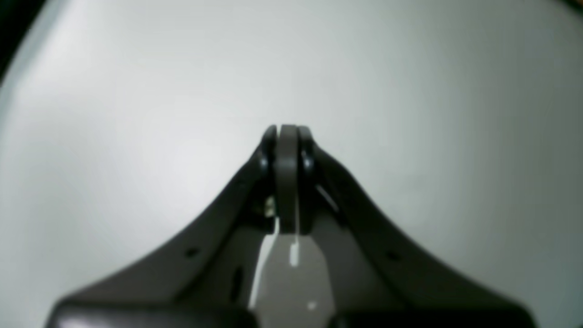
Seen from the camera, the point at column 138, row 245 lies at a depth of 0.167 meters.
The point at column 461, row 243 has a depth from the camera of 0.208 meters.
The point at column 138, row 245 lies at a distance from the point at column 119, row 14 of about 0.175 meters.
